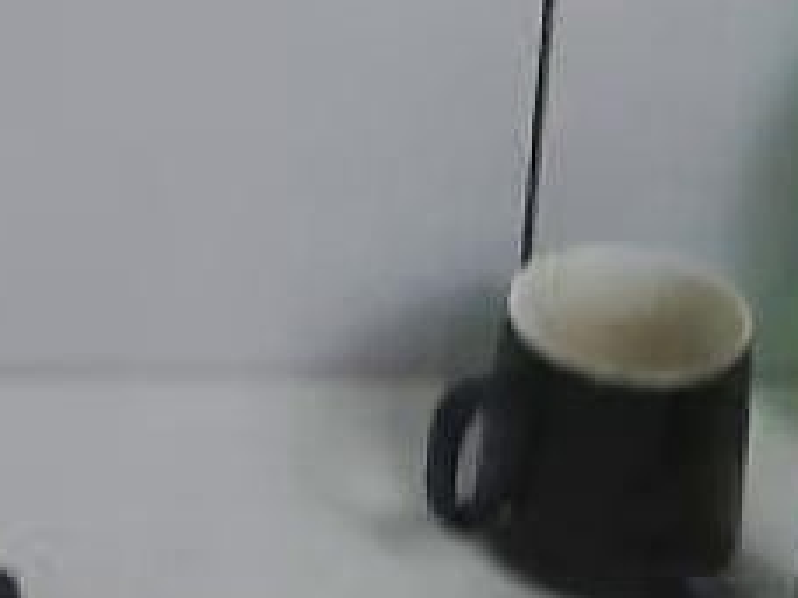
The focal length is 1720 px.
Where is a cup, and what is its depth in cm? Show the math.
Pixel: (603, 421)
Edge pixels: (439, 407), (745, 434)
Apparent size = sqrt((745 - 439)**2 + (434 - 407)**2) = 307 px
Physical size ~ 10.3 cm
Distance from the camera = focal length * physical size / apparent size = 1720 * 10.3 / 307 = 57.7 cm
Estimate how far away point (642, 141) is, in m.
0.649
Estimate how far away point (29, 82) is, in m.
0.625
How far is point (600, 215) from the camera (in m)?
0.664
